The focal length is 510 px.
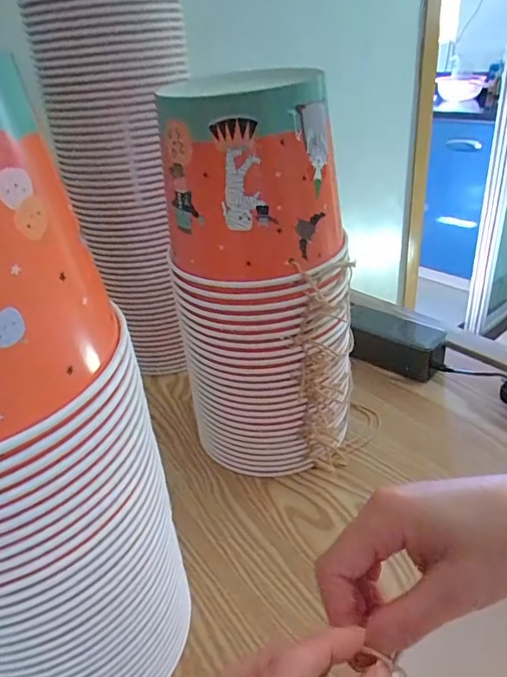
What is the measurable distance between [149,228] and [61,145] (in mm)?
138

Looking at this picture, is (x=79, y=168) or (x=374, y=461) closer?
(x=374, y=461)

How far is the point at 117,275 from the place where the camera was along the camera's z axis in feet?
1.960

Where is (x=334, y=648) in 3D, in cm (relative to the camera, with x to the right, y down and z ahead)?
(3.4, 13.0, 21.2)

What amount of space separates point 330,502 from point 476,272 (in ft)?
6.740

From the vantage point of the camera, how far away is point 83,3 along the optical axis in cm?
51.1

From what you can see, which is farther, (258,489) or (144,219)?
(144,219)

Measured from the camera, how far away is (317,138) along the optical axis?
0.369 meters

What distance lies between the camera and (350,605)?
23.3 centimetres

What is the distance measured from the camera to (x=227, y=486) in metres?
0.501

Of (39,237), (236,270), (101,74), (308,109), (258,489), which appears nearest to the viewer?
(39,237)

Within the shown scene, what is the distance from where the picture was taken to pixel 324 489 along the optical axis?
0.486 m

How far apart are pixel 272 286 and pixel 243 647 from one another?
0.267 metres

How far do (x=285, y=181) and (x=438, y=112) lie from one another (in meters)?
2.099

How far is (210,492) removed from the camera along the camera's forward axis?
0.495 meters

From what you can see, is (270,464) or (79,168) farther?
(79,168)

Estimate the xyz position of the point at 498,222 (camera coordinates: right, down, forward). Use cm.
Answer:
(102.2, -48.5, 210.8)

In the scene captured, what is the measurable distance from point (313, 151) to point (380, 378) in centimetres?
32.9

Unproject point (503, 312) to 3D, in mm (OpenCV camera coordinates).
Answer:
(1104, -116, 2232)

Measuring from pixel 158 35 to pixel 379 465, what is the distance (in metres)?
0.492

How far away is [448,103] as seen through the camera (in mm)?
2260

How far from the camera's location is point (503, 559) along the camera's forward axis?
228mm

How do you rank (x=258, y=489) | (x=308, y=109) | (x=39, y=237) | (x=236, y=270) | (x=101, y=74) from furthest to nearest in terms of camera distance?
(x=101, y=74) → (x=258, y=489) → (x=236, y=270) → (x=308, y=109) → (x=39, y=237)
